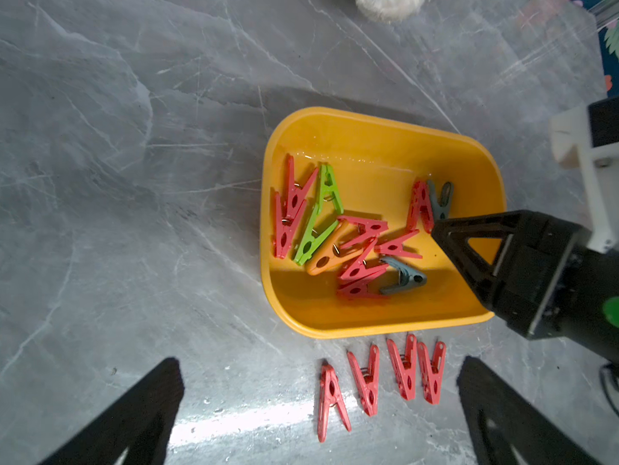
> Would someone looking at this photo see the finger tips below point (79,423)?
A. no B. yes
A.
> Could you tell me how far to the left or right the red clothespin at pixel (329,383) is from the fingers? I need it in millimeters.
right: 3 mm
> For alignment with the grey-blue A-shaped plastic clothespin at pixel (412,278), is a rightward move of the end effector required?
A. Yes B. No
A.
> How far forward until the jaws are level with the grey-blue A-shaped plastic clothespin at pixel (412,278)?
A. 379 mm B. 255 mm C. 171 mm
C.
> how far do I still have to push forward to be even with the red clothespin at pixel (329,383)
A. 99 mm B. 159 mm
A.
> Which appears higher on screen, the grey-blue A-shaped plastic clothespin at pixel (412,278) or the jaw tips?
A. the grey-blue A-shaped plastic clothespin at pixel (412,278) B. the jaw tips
A.
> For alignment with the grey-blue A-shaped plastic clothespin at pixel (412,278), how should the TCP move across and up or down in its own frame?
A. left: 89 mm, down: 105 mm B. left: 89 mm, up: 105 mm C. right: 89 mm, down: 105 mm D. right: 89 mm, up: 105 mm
C.
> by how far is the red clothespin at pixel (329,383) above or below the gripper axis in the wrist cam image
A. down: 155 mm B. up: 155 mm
A.
